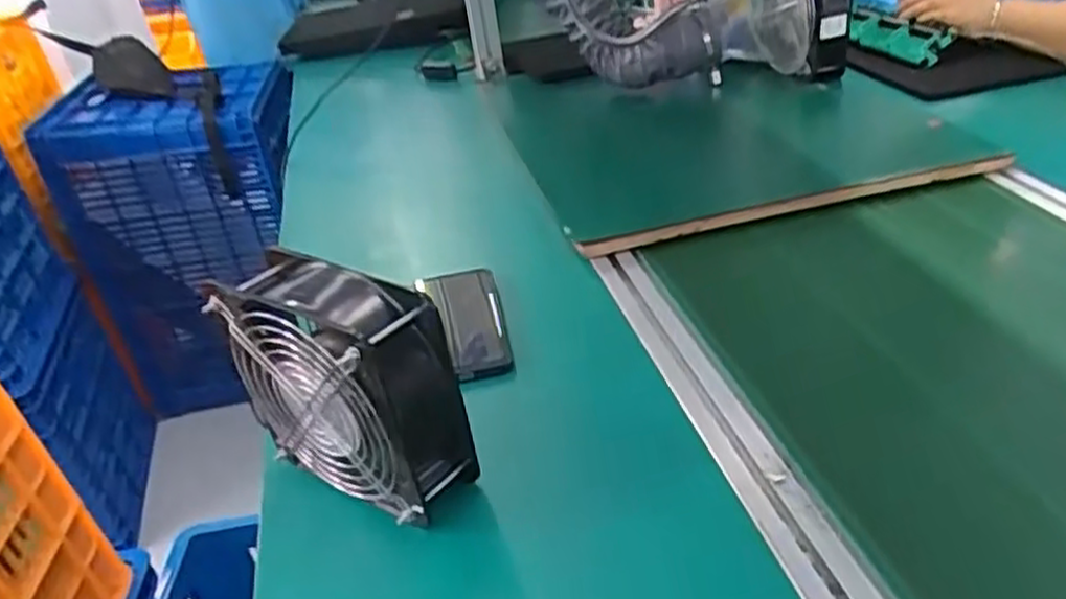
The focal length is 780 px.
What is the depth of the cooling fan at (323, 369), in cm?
49.7
